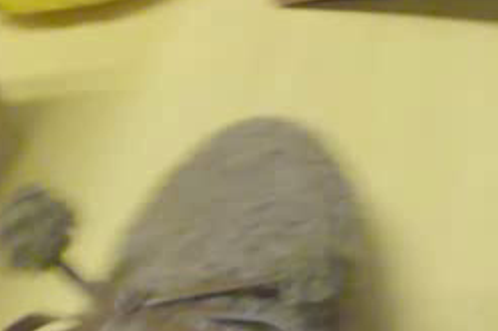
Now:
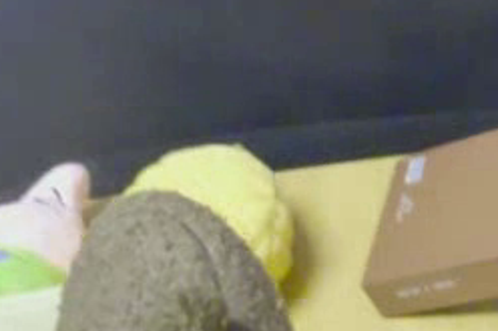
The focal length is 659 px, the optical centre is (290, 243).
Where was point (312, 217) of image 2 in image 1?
out of view
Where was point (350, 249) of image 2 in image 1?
out of view
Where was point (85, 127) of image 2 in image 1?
out of view
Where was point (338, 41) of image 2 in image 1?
out of view
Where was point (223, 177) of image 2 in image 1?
out of view
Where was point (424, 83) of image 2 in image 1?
out of view
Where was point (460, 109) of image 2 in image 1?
out of view
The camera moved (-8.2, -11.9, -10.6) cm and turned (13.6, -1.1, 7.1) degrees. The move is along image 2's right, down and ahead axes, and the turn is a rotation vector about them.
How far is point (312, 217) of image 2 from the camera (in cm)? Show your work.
Same point in image 1: out of view, so can't triangulate
Depth: about 59.8 cm
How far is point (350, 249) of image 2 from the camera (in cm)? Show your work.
Same point in image 1: out of view, so can't triangulate
Depth: about 55.1 cm
